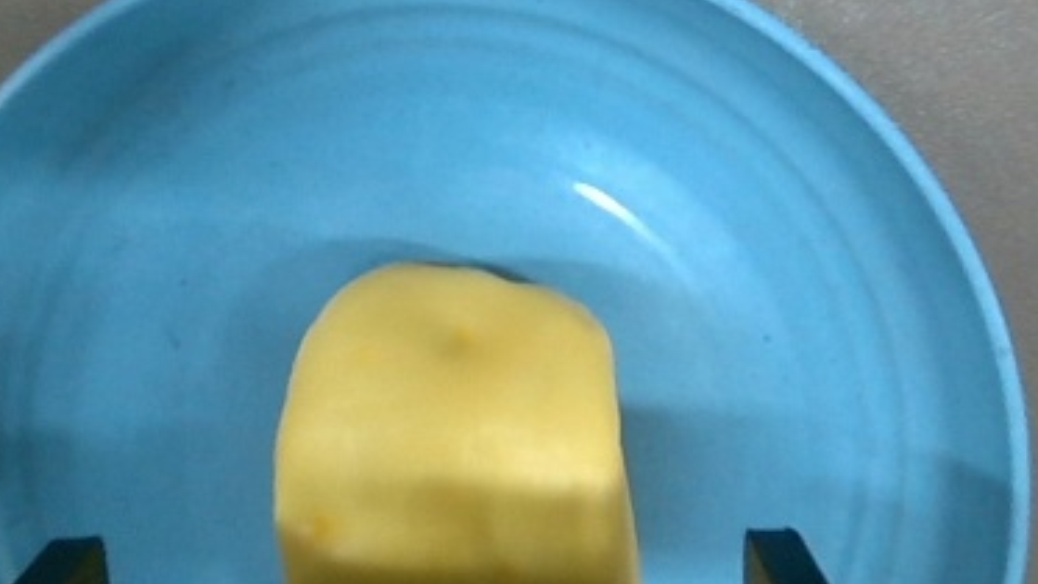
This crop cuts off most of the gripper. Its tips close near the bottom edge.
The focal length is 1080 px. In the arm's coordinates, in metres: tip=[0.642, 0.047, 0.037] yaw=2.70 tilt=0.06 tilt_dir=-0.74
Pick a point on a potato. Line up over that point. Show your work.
Potato: at (452, 538)
Going straight down, the gripper lands at: (427, 557)
Offset right in the picture ≈ 0.005 m
Offset up in the picture ≈ 0.008 m
Picture right, in the arm's axes = (cos(yaw), sin(yaw)) = (cos(2.70), sin(2.70)) = (-0.904, 0.427)
Picture up, in the arm's axes = (-sin(yaw), cos(yaw)) = (-0.427, -0.904)
Move = offset right × picture right + offset up × picture up = 0.005 × (-0.904, 0.427) + 0.008 × (-0.427, -0.904) = (-0.008, -0.005) m
New position = tip + move = (0.642, 0.047) + (-0.008, -0.005) = (0.634, 0.042) m
Distance to move = √((-0.008)² + (-0.005)²) = 0.009 m
Already lined up (within 0.02 m)? 0.009 < 0.02, so yes
